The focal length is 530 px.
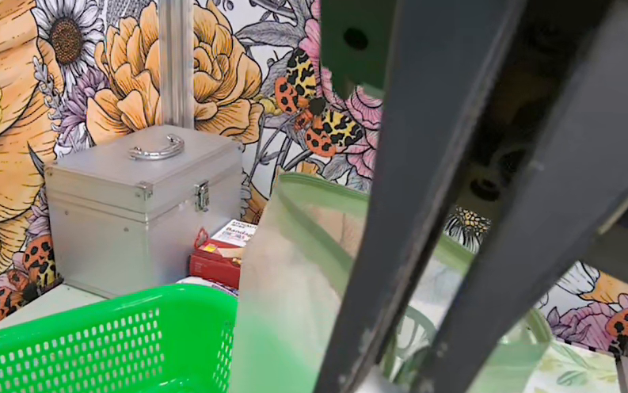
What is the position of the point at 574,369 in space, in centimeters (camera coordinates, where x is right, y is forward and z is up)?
(32.1, 66.3, -20.3)

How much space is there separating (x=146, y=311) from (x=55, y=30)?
14.25 inches

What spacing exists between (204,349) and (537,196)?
0.52m

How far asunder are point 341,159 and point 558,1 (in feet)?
2.42

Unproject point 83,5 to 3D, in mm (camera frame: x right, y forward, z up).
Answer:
(-302, 701, 230)

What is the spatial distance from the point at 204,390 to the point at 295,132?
0.42 m

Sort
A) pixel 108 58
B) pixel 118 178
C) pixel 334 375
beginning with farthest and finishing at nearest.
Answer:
pixel 108 58
pixel 118 178
pixel 334 375

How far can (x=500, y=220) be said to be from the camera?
0.09m

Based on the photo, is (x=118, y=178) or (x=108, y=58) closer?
(x=118, y=178)

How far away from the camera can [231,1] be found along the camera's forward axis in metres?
0.83

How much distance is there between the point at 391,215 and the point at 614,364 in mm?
717

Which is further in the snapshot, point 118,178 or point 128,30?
point 128,30

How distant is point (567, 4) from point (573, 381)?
0.65 m

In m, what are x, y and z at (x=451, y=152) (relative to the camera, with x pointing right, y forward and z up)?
(0.024, 0.097, 0.007)

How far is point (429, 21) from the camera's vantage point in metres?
0.10

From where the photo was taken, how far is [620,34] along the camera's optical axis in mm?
92

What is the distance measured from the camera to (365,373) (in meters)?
0.10

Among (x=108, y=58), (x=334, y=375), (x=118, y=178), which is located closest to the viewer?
(x=334, y=375)

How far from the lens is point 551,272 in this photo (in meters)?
0.09

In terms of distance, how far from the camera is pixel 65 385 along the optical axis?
0.48 meters

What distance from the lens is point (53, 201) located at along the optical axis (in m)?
0.68

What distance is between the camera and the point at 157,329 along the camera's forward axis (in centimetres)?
53.7
